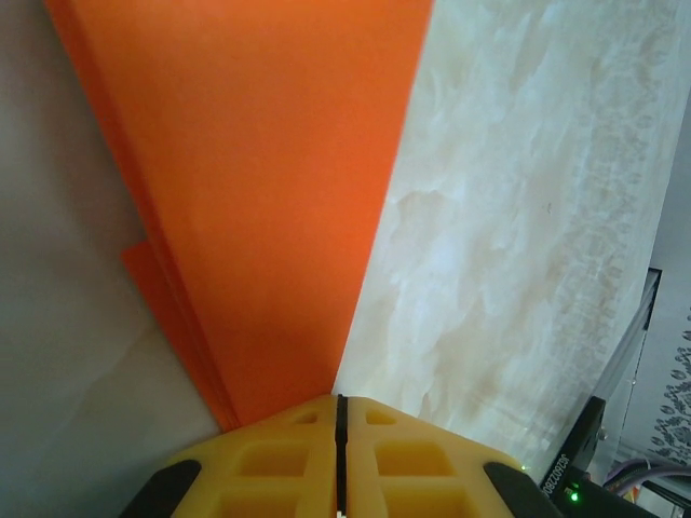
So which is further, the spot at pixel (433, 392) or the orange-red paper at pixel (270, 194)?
spot at pixel (433, 392)
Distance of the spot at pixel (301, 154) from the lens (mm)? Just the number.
66
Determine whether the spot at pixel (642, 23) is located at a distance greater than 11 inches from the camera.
no
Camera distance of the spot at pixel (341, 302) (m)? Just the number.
0.083
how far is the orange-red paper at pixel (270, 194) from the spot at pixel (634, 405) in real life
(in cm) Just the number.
67.6
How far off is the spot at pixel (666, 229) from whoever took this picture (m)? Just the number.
0.453
